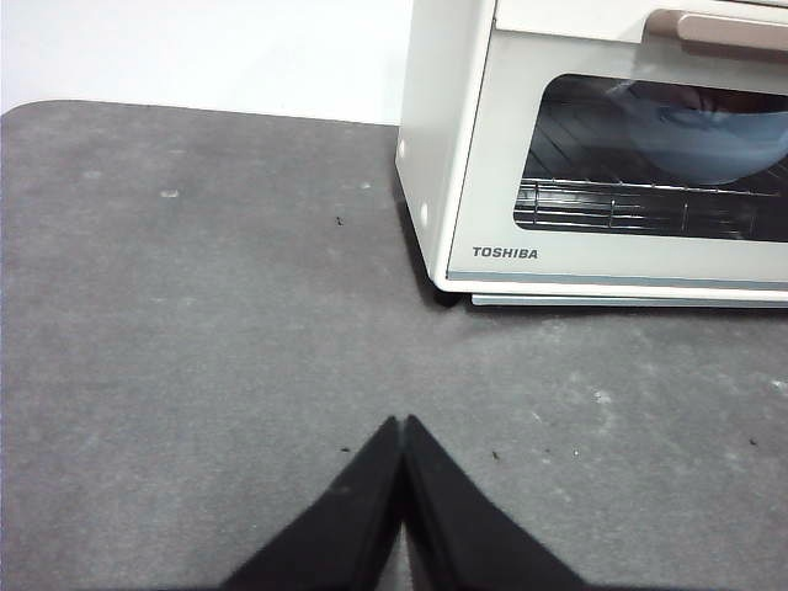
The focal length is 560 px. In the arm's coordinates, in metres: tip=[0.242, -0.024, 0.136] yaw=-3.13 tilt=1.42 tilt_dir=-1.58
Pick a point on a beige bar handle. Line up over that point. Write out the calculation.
Beige bar handle: at (691, 27)
Going straight down, the gripper lands: below the image
Error right in the image ≈ 0.122 m
Error up in the image ≈ 0.184 m
Image right, in the arm's axes = (cos(yaw), sin(yaw)) = (cos(-3.13), sin(-3.13)) = (-1.000, -0.012)
Image up, in the arm's axes = (-sin(yaw), cos(yaw)) = (0.012, -1.000)
Move = error right × image right + error up × image up = 0.122 × (-1.000, -0.012) + 0.184 × (0.012, -1.000) = (-0.120, -0.185) m
New position = tip + move = (0.242, -0.024) + (-0.120, -0.185) = (0.122, -0.209) m
Length of the move = √((-0.120)² + (-0.185)²) = 0.221 m
Lined up before moving (within 0.02 m)? 0.221 ≥ 0.02, so no
